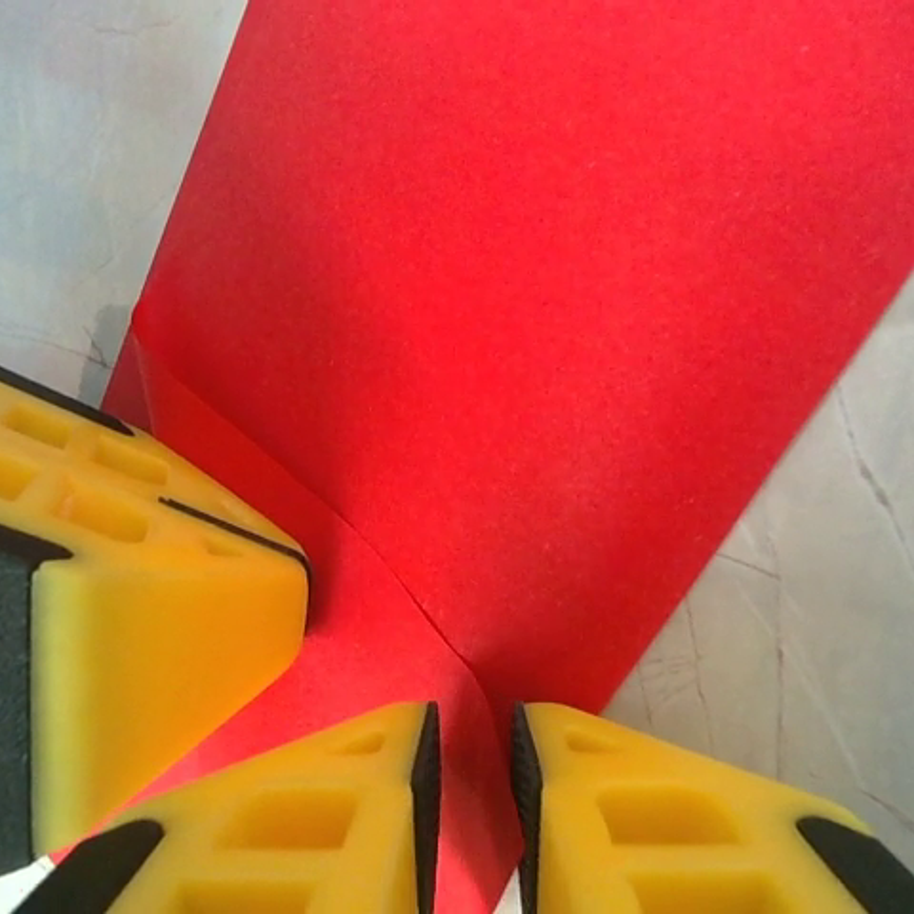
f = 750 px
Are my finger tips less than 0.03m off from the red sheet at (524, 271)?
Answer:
no
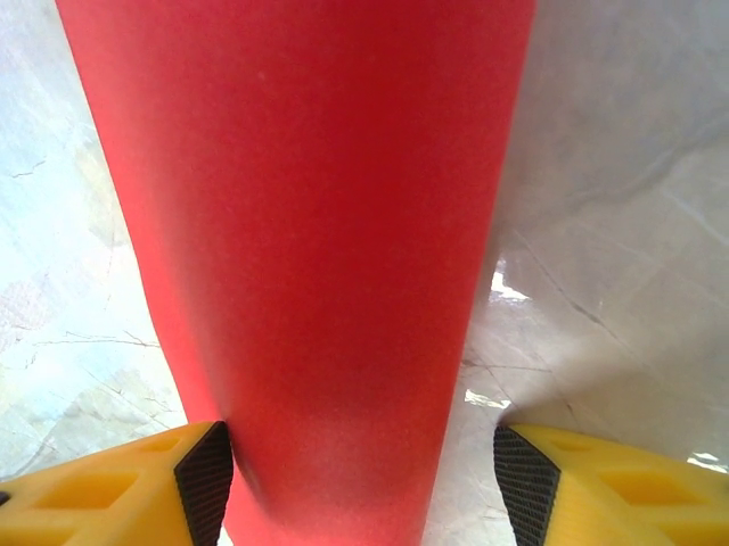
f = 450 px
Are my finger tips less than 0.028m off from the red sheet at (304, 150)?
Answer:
no
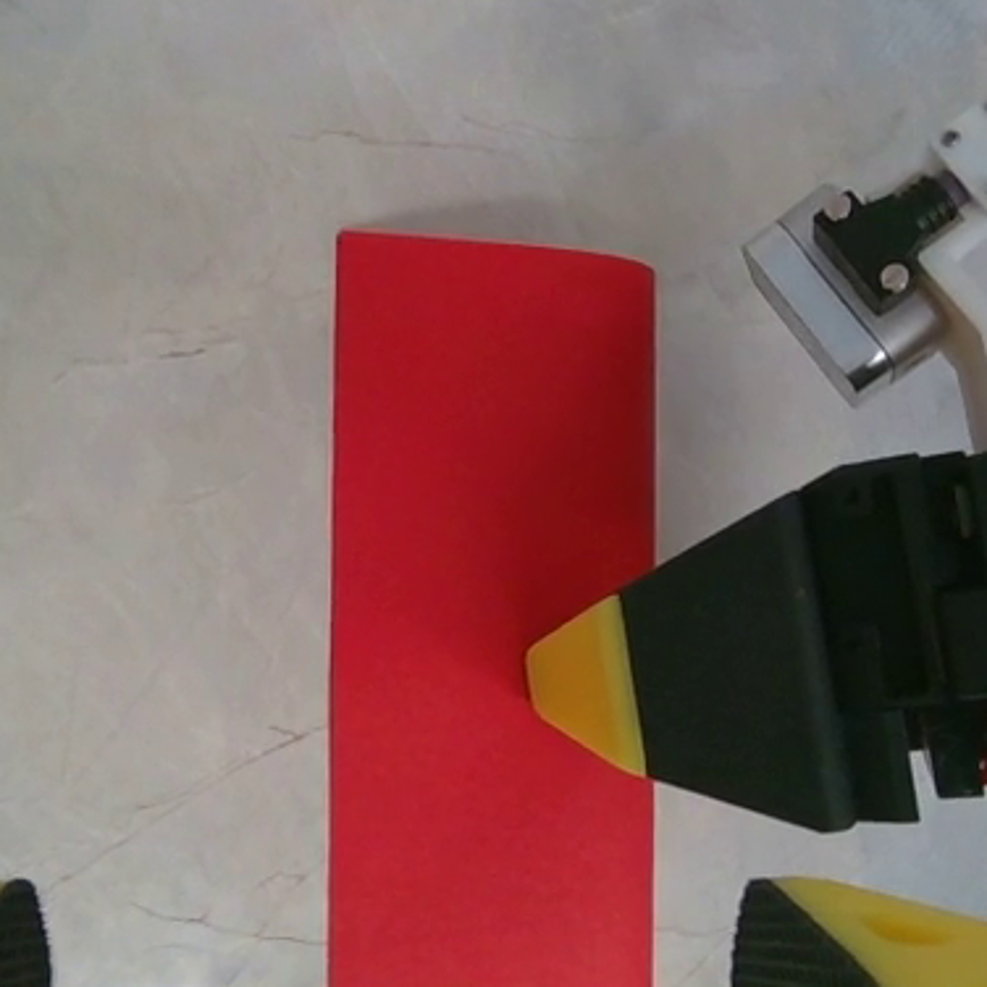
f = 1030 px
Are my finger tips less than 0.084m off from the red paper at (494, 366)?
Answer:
no
